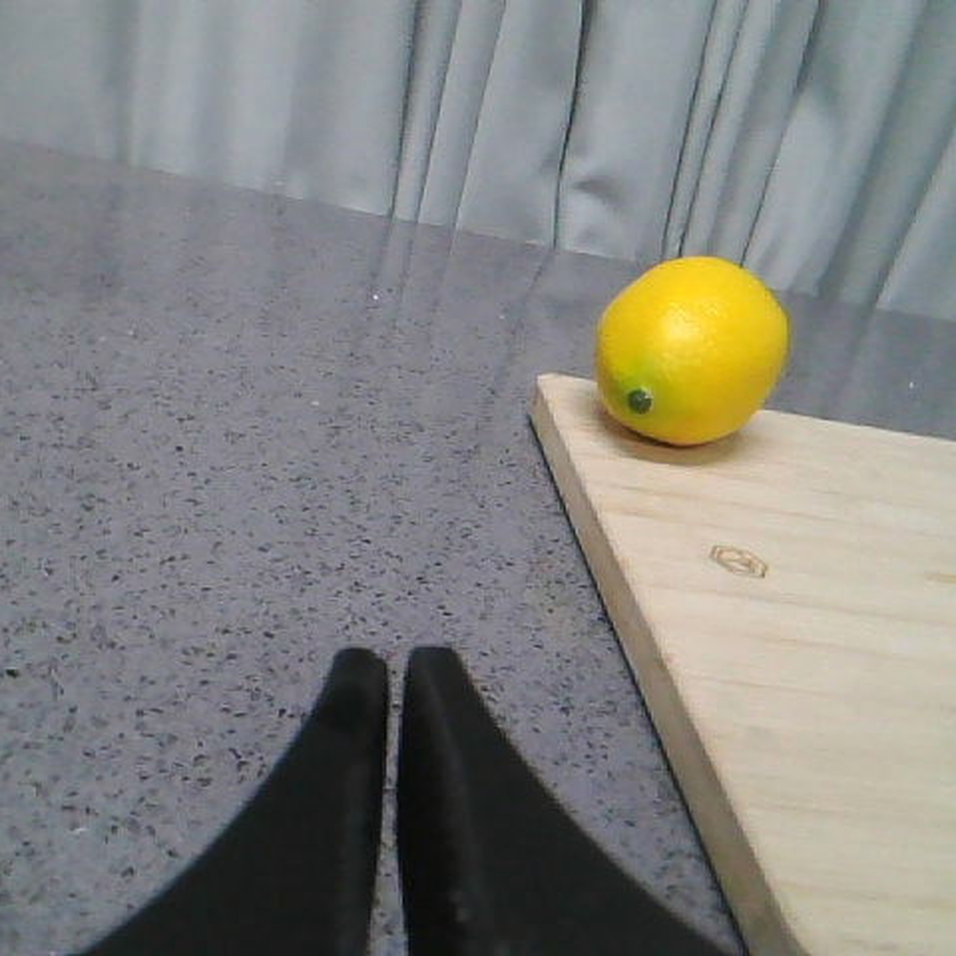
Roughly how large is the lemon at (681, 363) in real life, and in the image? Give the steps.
Actual size ≈ 7.2 cm
Opposite edges: (647, 434), (732, 263)
Size in the image = sqrt((732 - 647)^2 + (434 - 263)^2) = 191 px
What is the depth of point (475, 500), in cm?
33.9
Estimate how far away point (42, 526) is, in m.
0.276
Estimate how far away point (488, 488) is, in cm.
35.0
